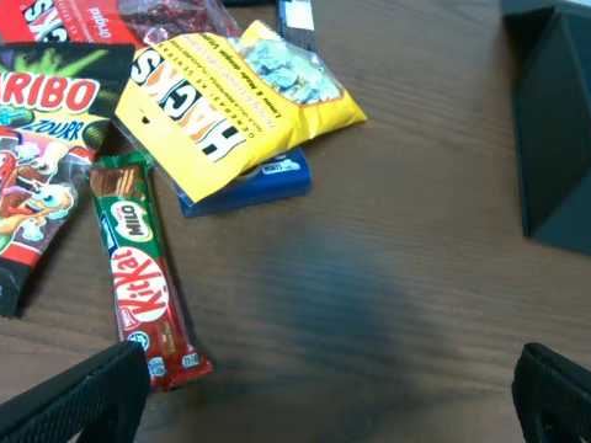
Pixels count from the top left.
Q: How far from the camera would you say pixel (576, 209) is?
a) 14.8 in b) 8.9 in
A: b) 8.9 in
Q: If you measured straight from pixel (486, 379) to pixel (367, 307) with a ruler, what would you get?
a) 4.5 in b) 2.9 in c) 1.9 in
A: b) 2.9 in
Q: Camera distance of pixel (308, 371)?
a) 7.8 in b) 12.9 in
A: a) 7.8 in
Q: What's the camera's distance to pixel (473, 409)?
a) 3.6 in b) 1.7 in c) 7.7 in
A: c) 7.7 in
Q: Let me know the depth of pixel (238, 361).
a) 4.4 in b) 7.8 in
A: b) 7.8 in
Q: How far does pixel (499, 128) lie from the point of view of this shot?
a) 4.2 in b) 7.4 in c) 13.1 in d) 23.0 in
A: c) 13.1 in
